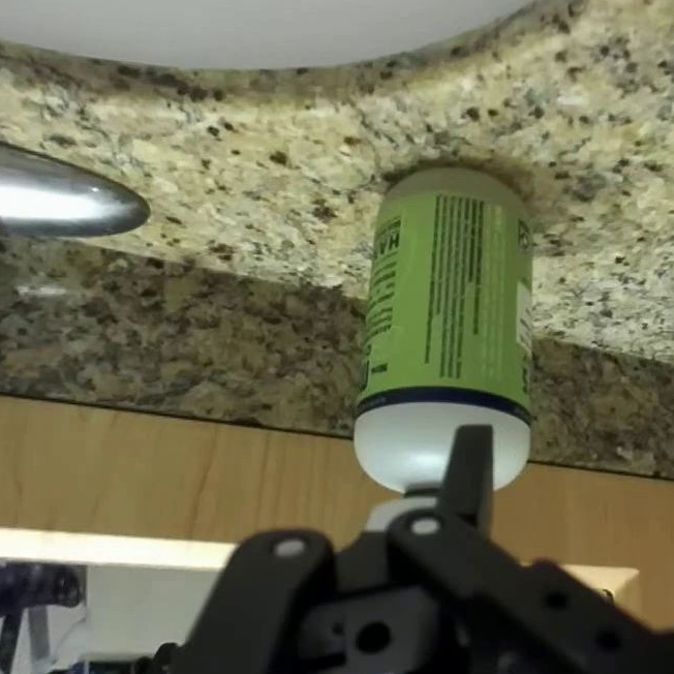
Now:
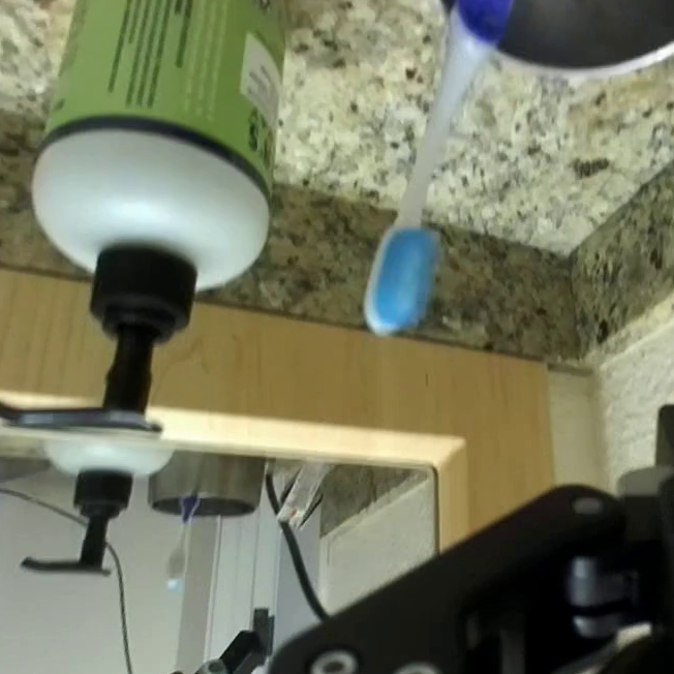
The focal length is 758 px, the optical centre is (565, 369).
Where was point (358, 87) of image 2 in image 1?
[570, 268]
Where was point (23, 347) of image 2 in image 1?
[293, 502]
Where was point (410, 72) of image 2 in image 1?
[619, 259]
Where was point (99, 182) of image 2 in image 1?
[418, 440]
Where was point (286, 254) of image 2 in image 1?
hidden
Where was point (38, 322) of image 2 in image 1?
[303, 477]
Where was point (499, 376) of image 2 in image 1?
[666, 503]
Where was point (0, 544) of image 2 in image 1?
hidden
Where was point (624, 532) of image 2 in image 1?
on the gripper
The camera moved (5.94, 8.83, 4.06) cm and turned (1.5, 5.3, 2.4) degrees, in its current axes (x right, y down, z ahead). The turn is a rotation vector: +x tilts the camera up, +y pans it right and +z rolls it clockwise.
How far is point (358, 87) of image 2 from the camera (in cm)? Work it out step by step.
In image 1: (570, 268)
Lens distortion: small
Corrected for the turn = (570, 268) rotated by (-1.5, -5.3, -2.4) degrees = (496, 289)
Disparity in y = 289 - 87 = 202 px
Pixels from centre = 289 - 369 = -80 px
Depth = (focal length * move down - pixels from centre * move ahead) / disparity = (758 * 8.83 - (-80) * 4.06) / 202 = (6693.14 - (-324.8)) / 202 = 7017.94 / 202 = 34.7 cm
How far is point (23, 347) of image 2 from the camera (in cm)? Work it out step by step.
In image 1: (293, 502)
Lens distortion: small
Corrected for the turn = (293, 502) rotated by (-1.5, -5.3, -2.4) degrees = (216, 541)
Disparity in y = 541 - 347 = 194 px
Pixels from centre = 541 - 369 = 172 px
Depth = (focal length * move down - pixels from centre * move ahead) / disparity = (758 * 8.83 - 172 * 4.06) / 194 = (6693.14 - 698.32) / 194 = 5994.82 / 194 = 30.9 cm
